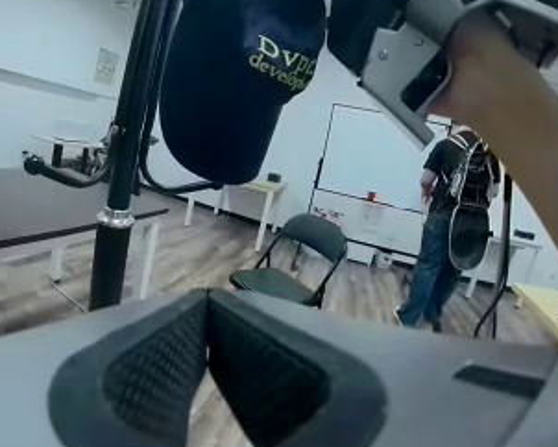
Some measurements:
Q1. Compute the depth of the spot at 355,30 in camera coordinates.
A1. The depth is 19.3 centimetres.

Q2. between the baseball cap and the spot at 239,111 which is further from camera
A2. the spot at 239,111

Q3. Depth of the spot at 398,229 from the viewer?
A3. Looks like 348.2 centimetres.

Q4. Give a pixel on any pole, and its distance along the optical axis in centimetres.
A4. 137,82, 28.3 centimetres

